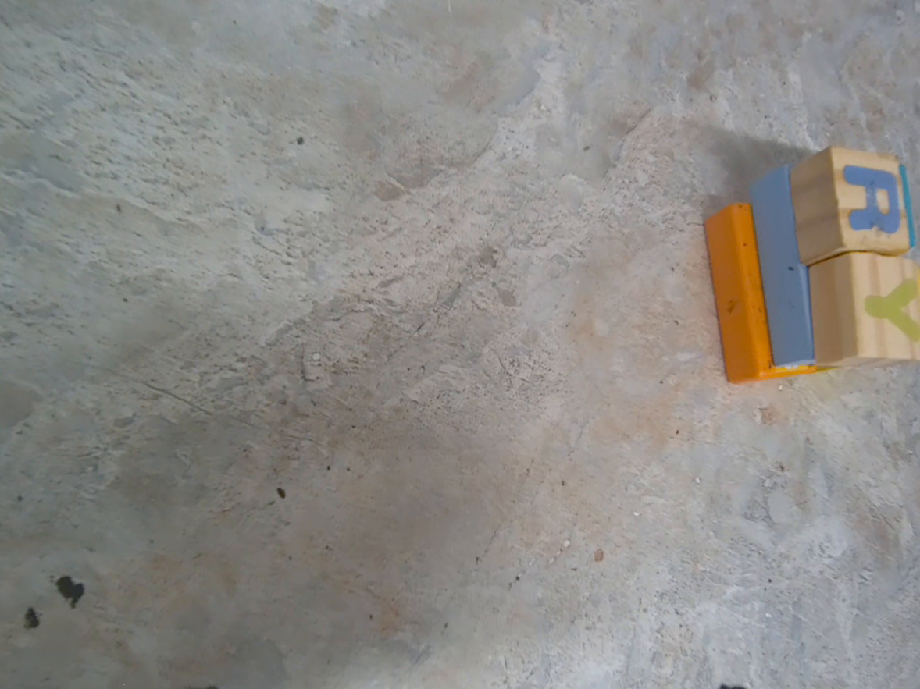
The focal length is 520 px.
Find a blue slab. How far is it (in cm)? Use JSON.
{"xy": [786, 275], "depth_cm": 17.3}
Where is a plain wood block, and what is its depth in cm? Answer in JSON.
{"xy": [843, 184], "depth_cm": 15.7}
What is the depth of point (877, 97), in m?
0.236
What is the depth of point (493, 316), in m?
0.163
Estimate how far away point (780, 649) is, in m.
0.191
